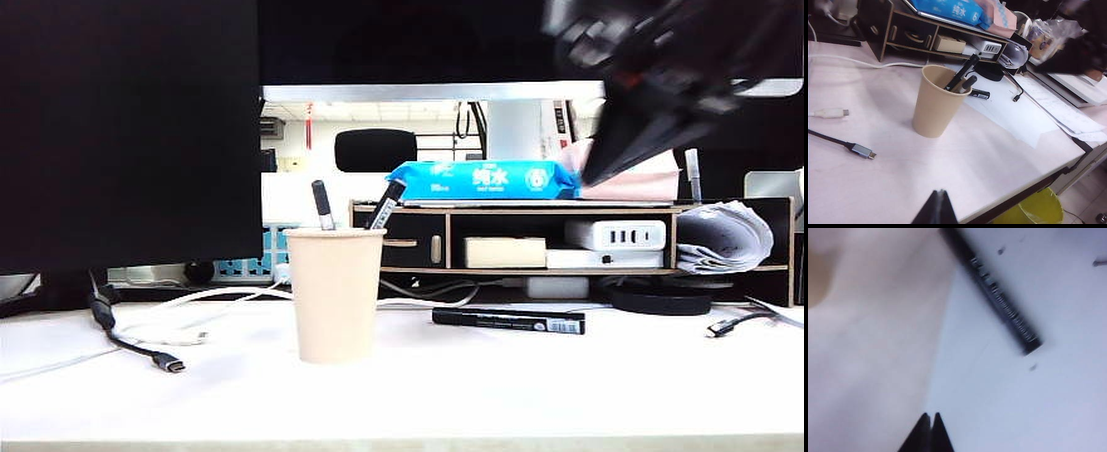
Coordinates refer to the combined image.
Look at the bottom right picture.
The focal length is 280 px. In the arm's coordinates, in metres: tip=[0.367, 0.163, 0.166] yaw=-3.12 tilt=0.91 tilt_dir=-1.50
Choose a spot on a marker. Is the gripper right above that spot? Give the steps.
Marker: pixel (990, 287)
Where the gripper would land: (958, 414)
Offset right in the image ≈ 0.026 m
Offset up in the image ≈ 0.101 m
Image right, in the arm's axes = (cos(yaw), sin(yaw)) = (cos(-3.12), sin(-3.12)) = (-1.000, -0.022)
Image up, in the arm's axes = (-sin(yaw), cos(yaw)) = (0.022, -1.000)
Move = offset right * image right + offset up * image up = 0.026 * (-1.000, -0.022) + 0.101 * (0.022, -1.000) = (-0.024, -0.102) m
Goal = tip + move = (0.367, 0.163) + (-0.024, -0.102) = (0.343, 0.061) m
Distance to move = sqrt((-0.024)^2 + (-0.102)^2) = 0.105 m
Lined up (within 0.02 m)? 0.105 >= 0.02, so no
